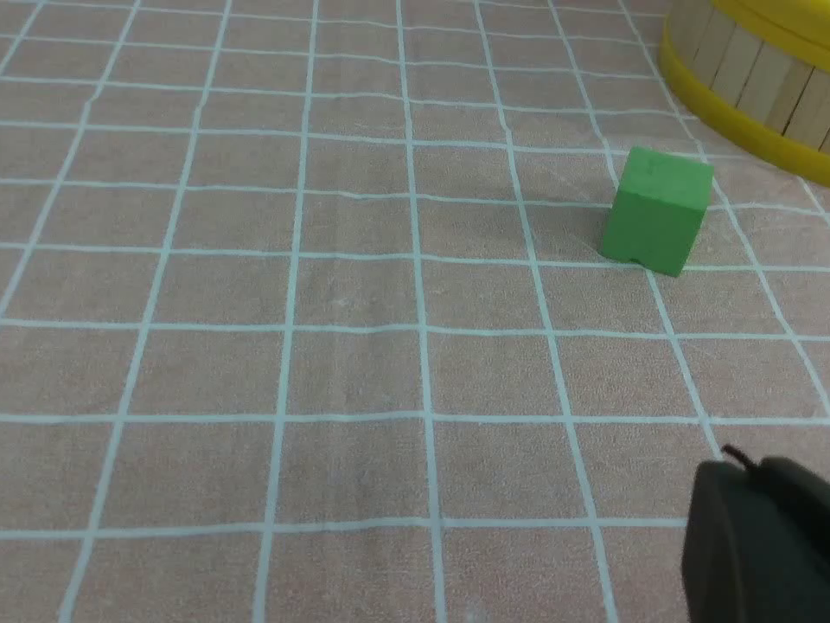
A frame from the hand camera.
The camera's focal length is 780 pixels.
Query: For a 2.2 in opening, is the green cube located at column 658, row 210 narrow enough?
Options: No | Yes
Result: Yes
